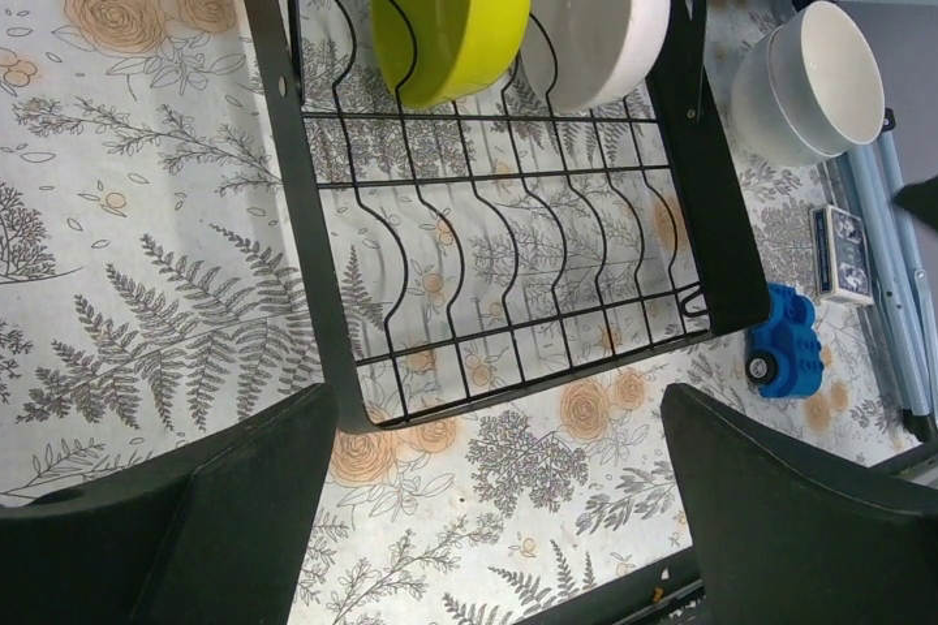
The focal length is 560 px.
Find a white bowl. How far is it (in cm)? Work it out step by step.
Pixel: (762, 129)
Endpoints: (744, 60), (796, 164)
Apparent size = √((796 - 744)² + (164 - 60)²) = 116 px
True size ≈ 9.7 cm
Distance = focal length × true size / apparent size = 560 × 9.7 / 116 = 46.8 cm
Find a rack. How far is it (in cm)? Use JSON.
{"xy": [525, 237], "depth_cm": 36.4}
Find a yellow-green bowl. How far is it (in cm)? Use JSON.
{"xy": [468, 31], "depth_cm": 24.6}
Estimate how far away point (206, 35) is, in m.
0.284
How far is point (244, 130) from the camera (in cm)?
28.5
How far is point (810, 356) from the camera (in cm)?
44.1
